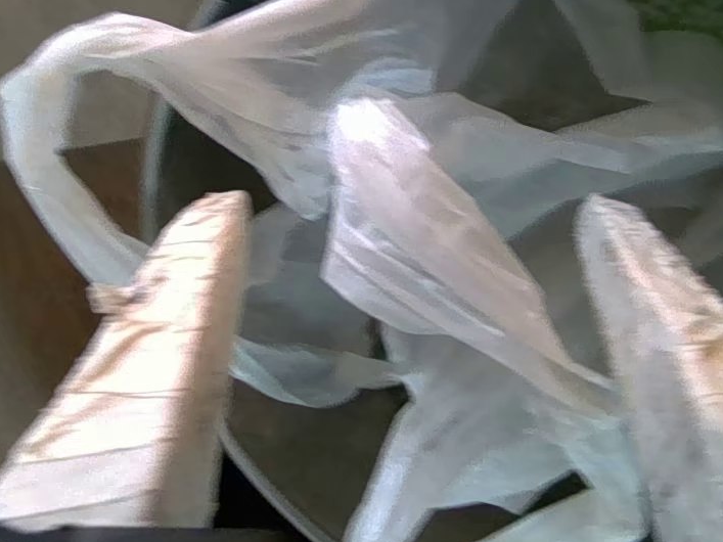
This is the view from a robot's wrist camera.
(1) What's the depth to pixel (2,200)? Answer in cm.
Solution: about 73.4 cm
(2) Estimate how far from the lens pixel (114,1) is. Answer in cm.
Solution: about 55.3 cm
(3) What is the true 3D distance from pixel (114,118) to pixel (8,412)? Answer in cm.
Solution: about 54.6 cm
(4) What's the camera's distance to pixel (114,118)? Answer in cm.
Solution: about 60.9 cm
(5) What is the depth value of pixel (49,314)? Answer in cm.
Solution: about 78.8 cm
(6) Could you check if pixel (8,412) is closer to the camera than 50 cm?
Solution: no
